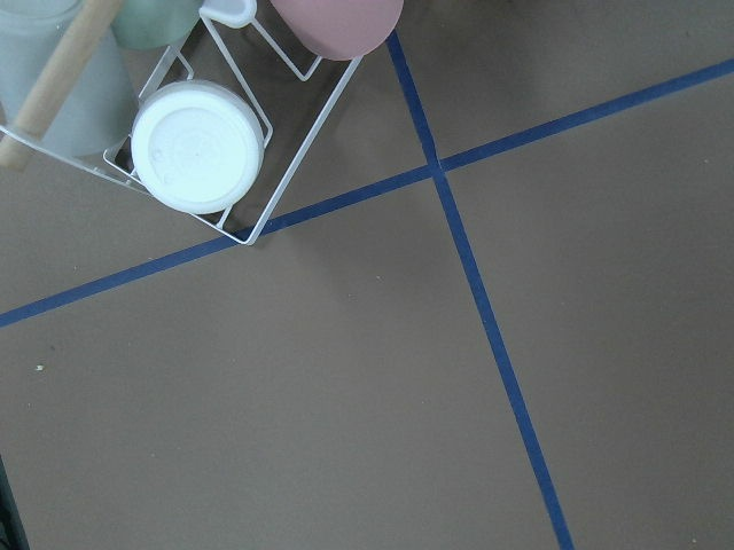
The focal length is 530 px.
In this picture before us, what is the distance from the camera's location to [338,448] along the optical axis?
40.1 cm

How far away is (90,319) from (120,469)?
11.9 cm

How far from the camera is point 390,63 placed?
1.320 ft

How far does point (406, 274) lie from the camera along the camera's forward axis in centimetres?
40.0

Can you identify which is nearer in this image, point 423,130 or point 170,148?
point 170,148

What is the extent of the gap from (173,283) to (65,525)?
0.208 metres

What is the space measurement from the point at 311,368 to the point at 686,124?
0.329 metres

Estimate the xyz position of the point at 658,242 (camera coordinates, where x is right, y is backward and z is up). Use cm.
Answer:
(21.2, -38.8, 2.6)

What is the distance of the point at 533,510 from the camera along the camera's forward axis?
1.284 feet

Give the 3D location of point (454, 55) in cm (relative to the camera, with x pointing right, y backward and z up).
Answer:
(6.5, -39.9, 16.7)

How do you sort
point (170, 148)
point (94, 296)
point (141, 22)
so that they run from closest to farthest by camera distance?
point (170, 148) → point (141, 22) → point (94, 296)

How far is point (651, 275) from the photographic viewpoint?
38.8cm

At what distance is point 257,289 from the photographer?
40.7 centimetres

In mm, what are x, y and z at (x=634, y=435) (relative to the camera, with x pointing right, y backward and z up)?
(194, -387, -115)

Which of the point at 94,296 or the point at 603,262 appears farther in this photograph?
the point at 94,296

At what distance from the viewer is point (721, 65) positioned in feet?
1.266

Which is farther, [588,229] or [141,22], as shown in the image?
[588,229]

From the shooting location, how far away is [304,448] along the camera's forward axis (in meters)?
0.403

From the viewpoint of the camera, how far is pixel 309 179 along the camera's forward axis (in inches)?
15.95

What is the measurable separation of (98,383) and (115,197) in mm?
145

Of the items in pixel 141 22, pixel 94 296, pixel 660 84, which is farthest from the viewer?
pixel 94 296

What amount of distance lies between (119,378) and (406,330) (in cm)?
22.5

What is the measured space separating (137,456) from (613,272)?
0.385 m
